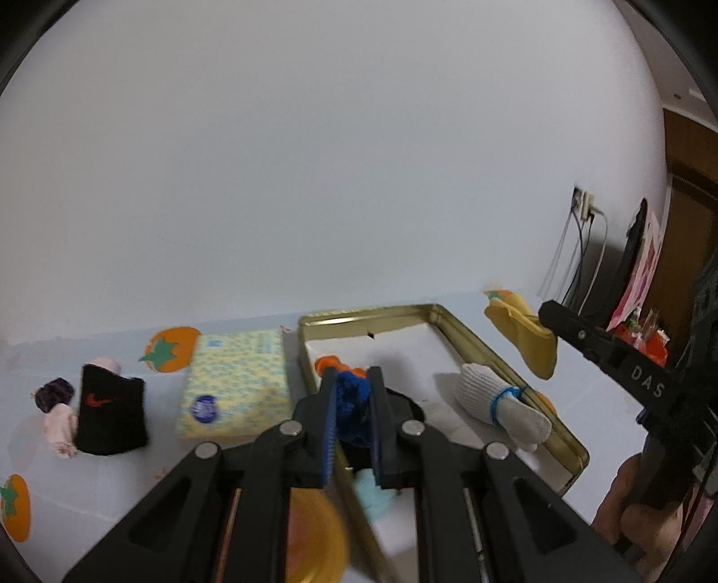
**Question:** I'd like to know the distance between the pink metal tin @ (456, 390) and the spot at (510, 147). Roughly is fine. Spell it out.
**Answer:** No pink metal tin in view

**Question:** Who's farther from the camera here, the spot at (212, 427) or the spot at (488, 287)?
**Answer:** The spot at (488, 287)

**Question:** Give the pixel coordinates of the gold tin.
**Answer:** (468, 336)

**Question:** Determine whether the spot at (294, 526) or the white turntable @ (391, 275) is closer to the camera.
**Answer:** No white turntable in view

